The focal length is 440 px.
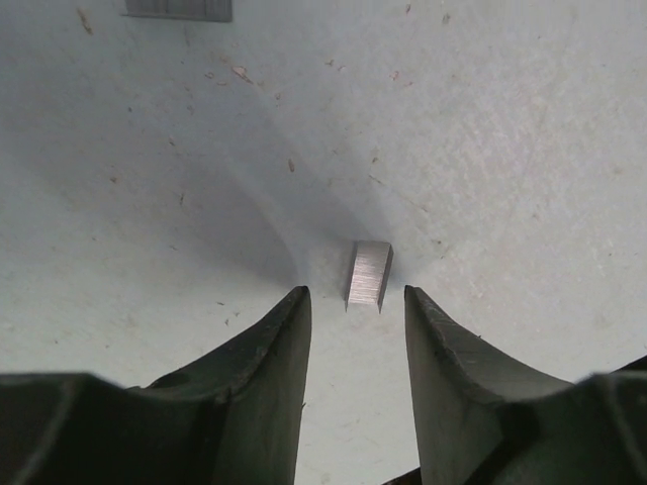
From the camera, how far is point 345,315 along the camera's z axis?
16.3 cm

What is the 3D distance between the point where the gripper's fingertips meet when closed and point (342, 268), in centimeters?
1.1

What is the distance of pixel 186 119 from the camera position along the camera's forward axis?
0.415ft

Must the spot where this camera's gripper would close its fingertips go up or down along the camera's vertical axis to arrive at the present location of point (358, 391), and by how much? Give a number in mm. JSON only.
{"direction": "down", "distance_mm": 45}

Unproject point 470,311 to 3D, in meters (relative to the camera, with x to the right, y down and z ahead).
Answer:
(0.057, 0.027, 0.163)

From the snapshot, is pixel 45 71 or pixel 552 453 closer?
pixel 552 453

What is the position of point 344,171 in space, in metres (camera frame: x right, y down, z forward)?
(0.007, -0.022, 0.134)

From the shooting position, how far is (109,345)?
0.168 meters

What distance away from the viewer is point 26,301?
157 mm

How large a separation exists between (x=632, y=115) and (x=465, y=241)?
6.4 centimetres

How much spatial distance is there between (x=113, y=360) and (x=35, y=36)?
4.41 inches

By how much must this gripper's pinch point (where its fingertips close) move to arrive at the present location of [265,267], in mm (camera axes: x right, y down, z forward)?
(-31, -10, 3)

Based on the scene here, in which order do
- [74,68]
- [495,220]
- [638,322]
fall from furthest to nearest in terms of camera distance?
[638,322]
[495,220]
[74,68]

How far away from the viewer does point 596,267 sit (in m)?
0.154

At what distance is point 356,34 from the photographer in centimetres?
11.5

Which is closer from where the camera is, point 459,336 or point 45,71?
point 459,336

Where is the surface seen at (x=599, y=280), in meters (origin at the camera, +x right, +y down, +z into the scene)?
(0.106, 0.014, 0.157)

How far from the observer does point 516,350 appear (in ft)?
0.570

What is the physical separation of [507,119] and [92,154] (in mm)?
123

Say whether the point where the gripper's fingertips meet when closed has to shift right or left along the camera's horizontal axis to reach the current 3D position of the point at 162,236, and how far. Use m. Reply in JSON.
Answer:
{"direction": "left", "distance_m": 0.063}

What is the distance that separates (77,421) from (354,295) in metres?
0.128

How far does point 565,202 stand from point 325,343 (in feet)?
0.331

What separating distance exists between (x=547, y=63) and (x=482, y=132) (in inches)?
1.01

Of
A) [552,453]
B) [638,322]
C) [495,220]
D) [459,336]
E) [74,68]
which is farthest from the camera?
[638,322]

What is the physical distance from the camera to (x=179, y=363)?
0.568 feet

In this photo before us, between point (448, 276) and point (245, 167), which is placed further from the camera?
point (448, 276)

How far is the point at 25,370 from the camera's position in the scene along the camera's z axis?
17.3cm
